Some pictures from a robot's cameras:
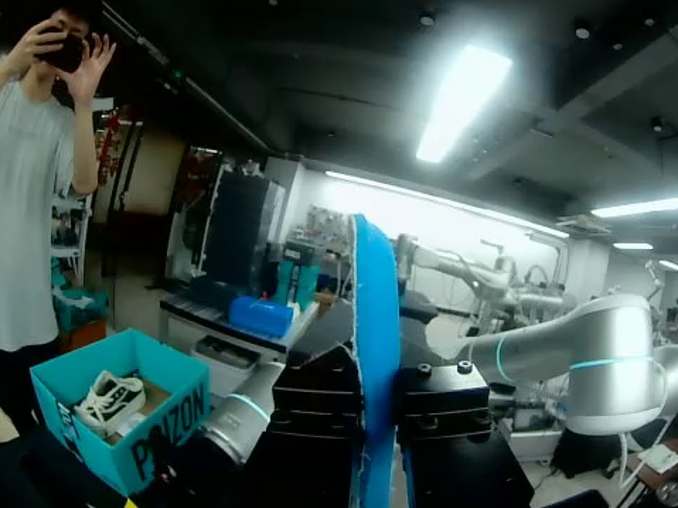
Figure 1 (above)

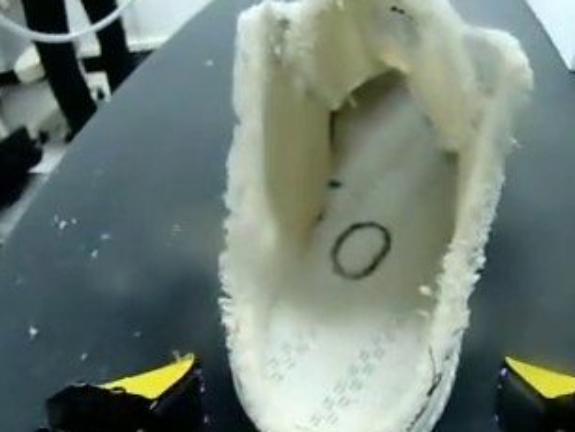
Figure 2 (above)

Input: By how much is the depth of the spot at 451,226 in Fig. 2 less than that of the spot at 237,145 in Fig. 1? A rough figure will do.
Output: 4.7 m
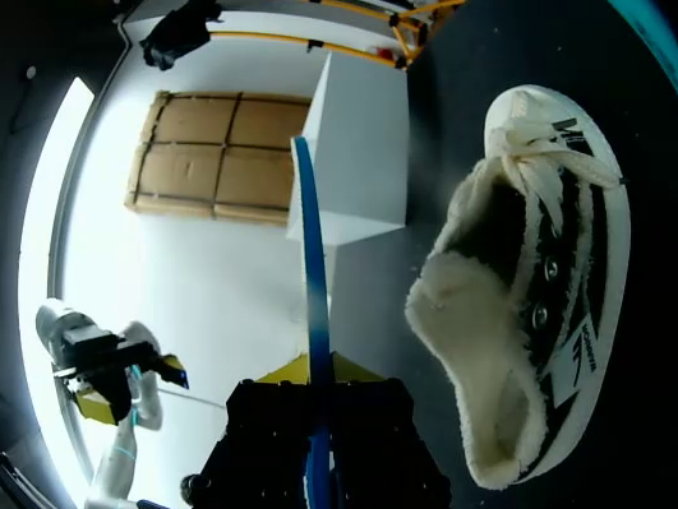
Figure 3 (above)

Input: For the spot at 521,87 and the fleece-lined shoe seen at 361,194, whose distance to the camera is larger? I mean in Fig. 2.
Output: the fleece-lined shoe seen at 361,194
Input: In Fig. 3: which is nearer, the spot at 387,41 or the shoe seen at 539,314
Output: the shoe seen at 539,314
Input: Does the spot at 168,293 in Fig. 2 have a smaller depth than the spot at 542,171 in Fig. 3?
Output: no
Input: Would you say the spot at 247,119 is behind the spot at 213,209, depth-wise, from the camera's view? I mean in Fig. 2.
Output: no
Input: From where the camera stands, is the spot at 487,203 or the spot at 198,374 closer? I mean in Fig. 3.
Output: the spot at 487,203
